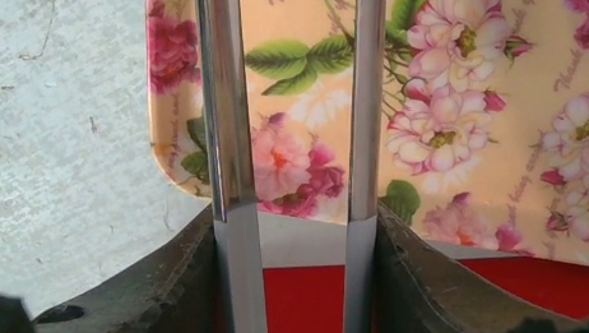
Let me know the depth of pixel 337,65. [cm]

Depth: 19.5 cm.

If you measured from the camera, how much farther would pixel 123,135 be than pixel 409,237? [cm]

Estimated 11.8 cm.

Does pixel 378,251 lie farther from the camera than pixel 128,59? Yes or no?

No.

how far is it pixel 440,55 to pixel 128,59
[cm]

Around 11.6 cm.

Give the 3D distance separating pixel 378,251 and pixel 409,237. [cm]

Somewhere around 0.8 cm.

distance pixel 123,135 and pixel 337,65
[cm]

Best guess: 9.5 cm.

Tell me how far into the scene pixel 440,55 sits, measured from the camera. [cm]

Somewhere near 18.8 cm.

